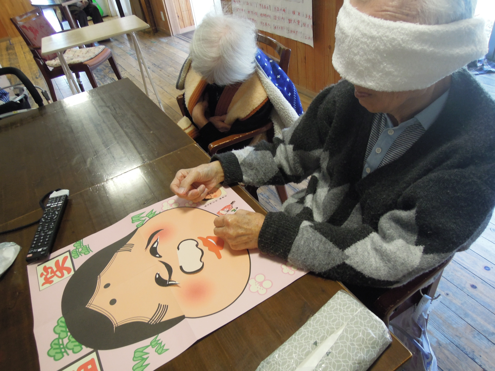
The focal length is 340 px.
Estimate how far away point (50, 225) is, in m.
0.868
